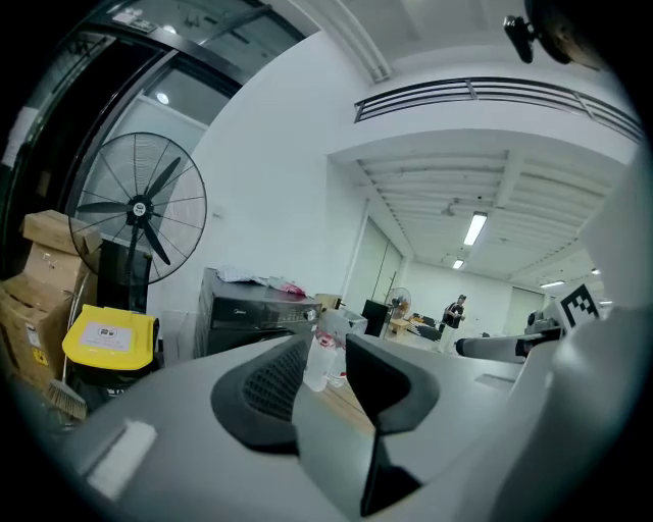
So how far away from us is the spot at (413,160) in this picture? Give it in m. About 1.54 meters
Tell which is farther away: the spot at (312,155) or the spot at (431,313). The spot at (431,313)
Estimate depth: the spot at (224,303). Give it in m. About 0.49 meters
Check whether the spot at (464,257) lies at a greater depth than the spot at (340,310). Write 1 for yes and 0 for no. 1
